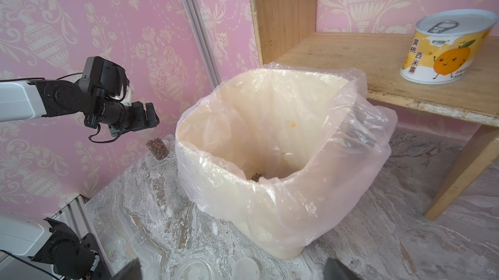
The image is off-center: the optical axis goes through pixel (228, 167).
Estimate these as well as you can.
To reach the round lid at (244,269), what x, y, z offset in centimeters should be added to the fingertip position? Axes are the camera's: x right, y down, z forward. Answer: (2.7, 14.9, 28.5)
